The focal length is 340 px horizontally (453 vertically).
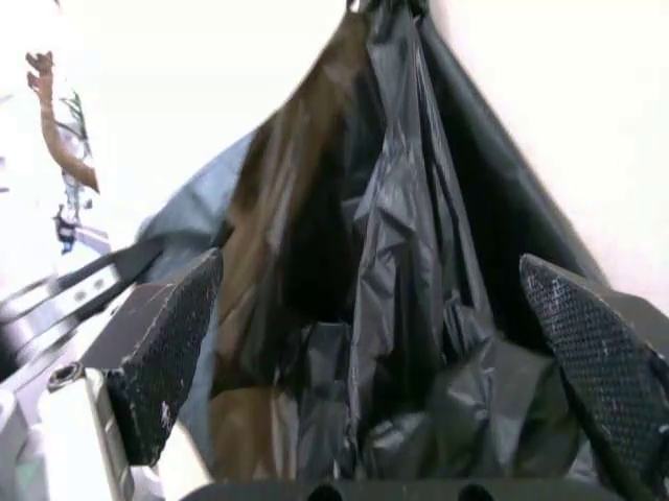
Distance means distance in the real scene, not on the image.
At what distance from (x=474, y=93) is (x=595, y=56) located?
0.09 metres

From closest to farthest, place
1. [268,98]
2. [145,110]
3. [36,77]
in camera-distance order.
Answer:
[268,98] < [145,110] < [36,77]

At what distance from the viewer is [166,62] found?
0.44m

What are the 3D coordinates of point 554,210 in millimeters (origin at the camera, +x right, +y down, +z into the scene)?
(169, -24, 253)

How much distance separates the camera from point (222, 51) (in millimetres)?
391

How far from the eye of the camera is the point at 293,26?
1.125 ft

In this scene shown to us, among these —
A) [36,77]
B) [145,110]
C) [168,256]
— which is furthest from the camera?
[36,77]

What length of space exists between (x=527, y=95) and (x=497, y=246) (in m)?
0.09

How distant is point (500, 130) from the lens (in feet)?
0.84

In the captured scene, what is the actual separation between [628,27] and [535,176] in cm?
9.4

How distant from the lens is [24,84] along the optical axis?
0.94m

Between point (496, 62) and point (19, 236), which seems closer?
point (496, 62)

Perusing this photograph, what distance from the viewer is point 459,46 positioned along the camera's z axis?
0.932 ft

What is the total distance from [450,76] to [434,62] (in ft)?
0.05

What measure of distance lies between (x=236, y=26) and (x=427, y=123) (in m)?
0.24

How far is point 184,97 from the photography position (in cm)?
43.3

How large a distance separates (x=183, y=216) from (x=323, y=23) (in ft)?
0.65

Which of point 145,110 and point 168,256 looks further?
point 145,110

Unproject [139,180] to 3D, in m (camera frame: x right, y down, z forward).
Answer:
(-0.287, -0.083, 0.507)

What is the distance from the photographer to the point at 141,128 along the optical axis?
482mm

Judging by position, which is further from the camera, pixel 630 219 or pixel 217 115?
pixel 217 115

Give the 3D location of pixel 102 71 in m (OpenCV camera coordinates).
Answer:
(-0.335, -0.202, 0.497)

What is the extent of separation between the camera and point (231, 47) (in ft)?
1.26
